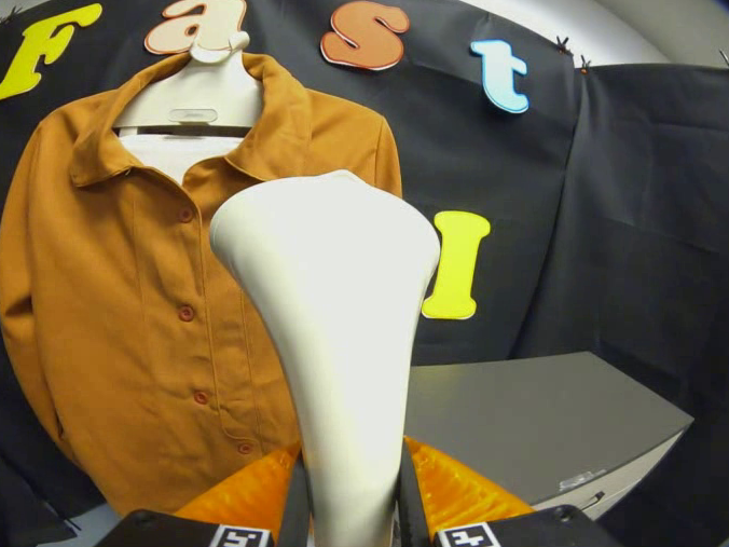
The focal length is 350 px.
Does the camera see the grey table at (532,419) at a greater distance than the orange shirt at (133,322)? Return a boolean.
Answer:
true
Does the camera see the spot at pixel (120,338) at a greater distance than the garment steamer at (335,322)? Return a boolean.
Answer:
true
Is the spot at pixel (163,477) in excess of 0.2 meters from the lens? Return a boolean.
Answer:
true
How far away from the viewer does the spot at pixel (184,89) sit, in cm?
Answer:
roughly 26.6 centimeters
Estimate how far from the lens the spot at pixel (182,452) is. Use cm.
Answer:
roughly 28.5 centimeters
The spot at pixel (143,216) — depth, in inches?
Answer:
roughly 10.1 inches
